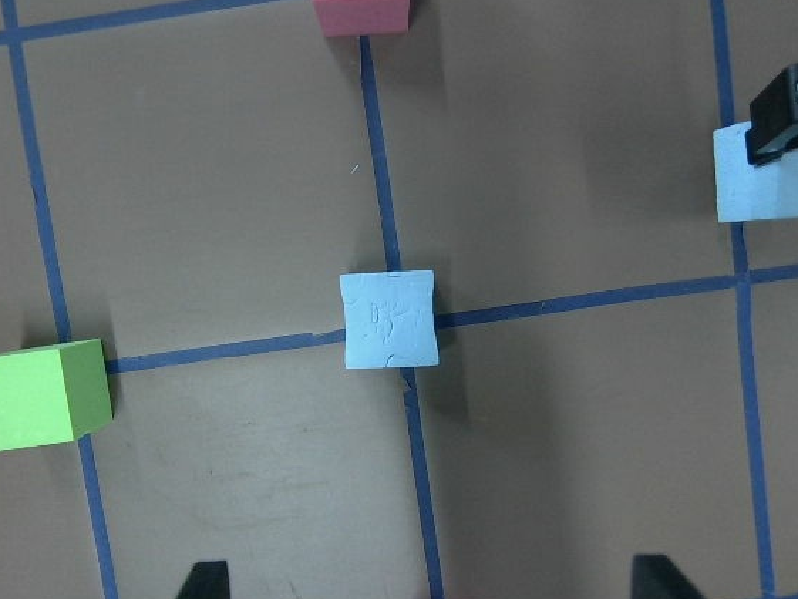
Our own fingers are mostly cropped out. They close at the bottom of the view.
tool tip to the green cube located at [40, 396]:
353 mm
